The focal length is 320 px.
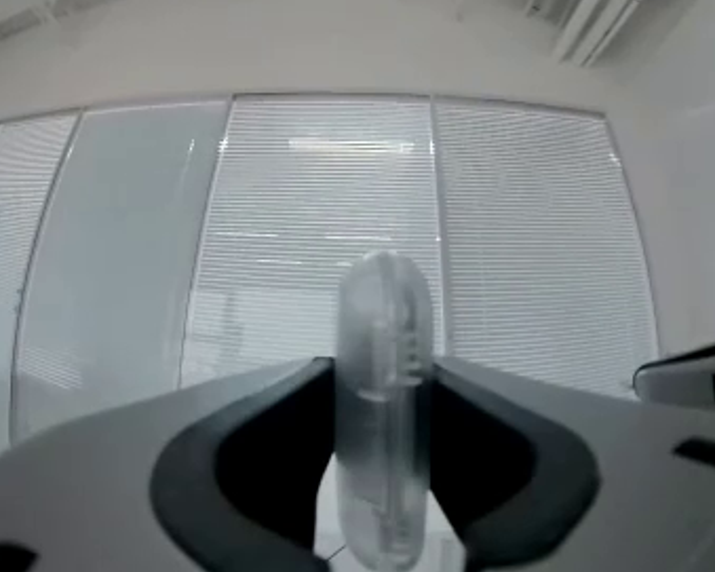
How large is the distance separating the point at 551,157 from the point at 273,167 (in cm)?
134.0

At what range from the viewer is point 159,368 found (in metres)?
1.192

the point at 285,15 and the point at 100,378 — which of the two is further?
the point at 285,15

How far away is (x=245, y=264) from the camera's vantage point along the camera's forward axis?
1251 millimetres

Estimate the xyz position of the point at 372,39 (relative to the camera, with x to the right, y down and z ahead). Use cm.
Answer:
(7.7, -132.0, 137.4)

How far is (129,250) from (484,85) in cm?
190.4

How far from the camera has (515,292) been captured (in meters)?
1.240

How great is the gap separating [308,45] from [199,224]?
110.9 cm

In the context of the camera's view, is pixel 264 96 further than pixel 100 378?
Yes

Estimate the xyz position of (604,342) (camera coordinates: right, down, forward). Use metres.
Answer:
(1.066, 0.301, 1.215)

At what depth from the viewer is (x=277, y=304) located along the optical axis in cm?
123.4

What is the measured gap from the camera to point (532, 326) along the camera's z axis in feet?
4.017

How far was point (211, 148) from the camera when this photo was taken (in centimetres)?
131.2

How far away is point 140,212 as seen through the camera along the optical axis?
1270 millimetres

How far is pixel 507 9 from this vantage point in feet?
4.667

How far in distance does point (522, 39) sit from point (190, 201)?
2.068 metres

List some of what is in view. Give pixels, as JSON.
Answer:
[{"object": "calculator", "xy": [382, 395]}]
